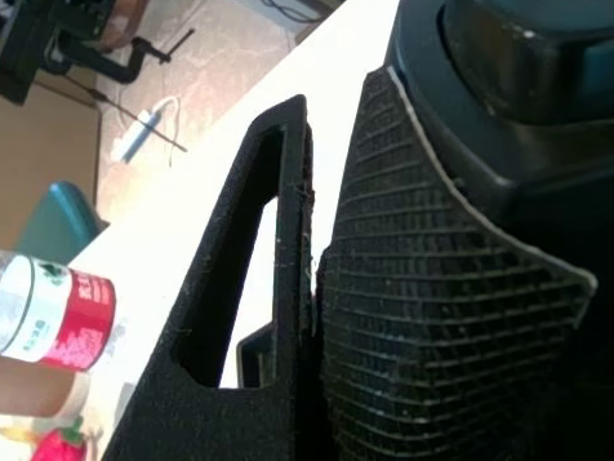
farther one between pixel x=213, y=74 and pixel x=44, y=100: pixel x=44, y=100
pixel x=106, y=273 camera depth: 0.73 m
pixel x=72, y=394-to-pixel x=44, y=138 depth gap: 2.21 m
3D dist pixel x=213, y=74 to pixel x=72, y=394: 1.98 m
